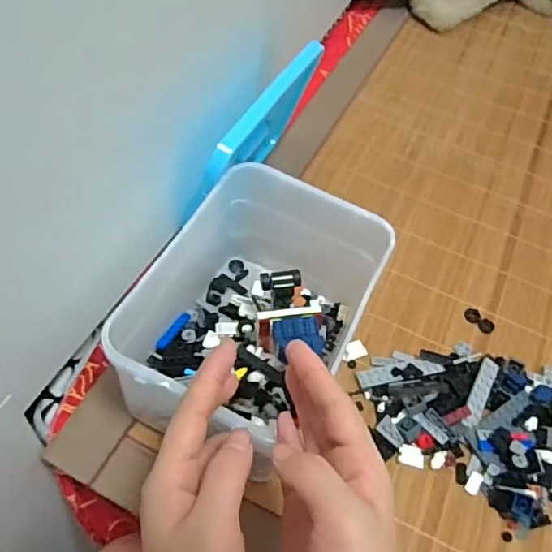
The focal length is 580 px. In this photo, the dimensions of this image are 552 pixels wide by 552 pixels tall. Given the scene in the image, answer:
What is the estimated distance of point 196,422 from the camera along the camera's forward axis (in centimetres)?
30.1

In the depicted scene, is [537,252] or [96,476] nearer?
[96,476]

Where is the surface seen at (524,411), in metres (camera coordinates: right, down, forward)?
(0.215, 0.117, 0.499)

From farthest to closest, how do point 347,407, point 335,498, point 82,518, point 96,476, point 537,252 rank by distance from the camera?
point 537,252 → point 82,518 → point 96,476 → point 347,407 → point 335,498

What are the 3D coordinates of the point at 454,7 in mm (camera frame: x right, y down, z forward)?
(287, -431, 927)

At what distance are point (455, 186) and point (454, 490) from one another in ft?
1.209

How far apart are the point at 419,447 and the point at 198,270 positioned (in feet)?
0.802

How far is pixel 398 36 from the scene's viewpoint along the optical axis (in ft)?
2.883

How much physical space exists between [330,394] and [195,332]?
0.214 m

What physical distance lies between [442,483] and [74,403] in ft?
1.000

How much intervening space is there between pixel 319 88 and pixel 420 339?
1.291 feet

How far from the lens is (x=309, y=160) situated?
2.215ft

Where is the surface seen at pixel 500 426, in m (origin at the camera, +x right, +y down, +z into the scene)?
(0.188, 0.126, 0.483)

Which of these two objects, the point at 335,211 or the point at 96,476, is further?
the point at 335,211

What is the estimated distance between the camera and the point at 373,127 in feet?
2.438

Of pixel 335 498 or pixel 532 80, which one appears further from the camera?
pixel 532 80

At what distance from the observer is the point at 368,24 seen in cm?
88.7

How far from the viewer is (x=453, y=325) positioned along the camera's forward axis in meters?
0.561

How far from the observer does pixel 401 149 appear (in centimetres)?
72.4

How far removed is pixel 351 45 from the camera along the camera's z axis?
0.851m

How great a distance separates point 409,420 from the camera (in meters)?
0.480

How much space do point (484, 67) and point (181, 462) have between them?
798 mm

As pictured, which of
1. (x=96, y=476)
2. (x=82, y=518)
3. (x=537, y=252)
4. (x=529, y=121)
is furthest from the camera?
(x=529, y=121)
